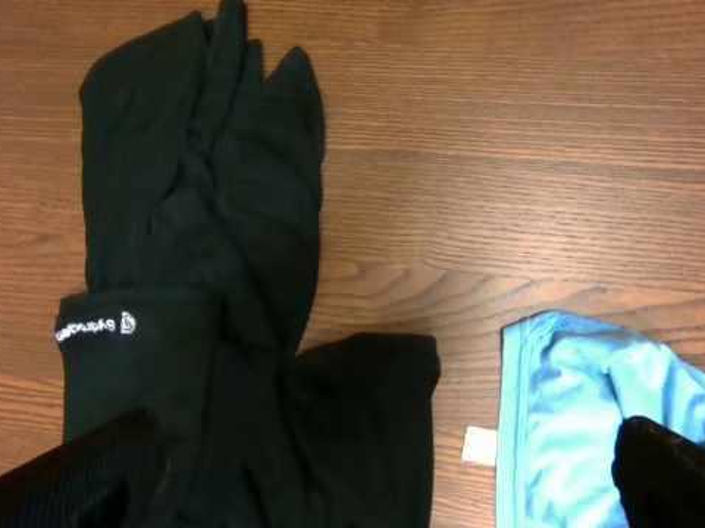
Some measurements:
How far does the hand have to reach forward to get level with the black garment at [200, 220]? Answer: 26.1 centimeters.
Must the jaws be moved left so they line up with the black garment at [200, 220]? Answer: Yes.
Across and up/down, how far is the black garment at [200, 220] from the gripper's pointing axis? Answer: 14.1 centimeters left and 5.4 centimeters down.
